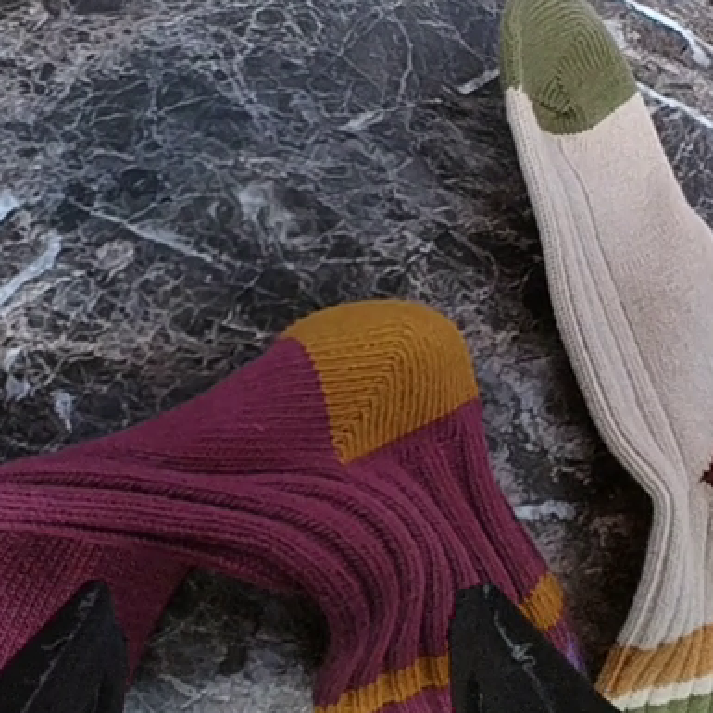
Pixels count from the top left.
How far from the tips of my gripper is the sock at (x=634, y=273) in cm?

13.0 cm

